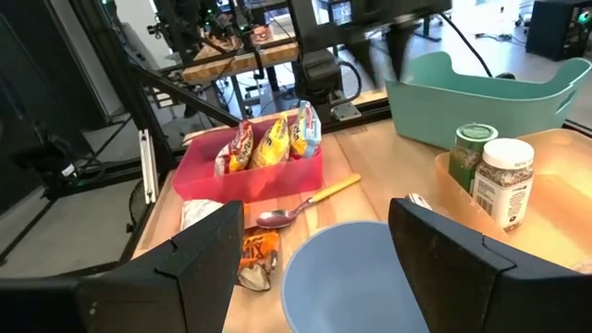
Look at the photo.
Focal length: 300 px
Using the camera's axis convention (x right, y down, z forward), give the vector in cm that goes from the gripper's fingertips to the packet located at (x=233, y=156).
-11.3, -3.1, 39.7
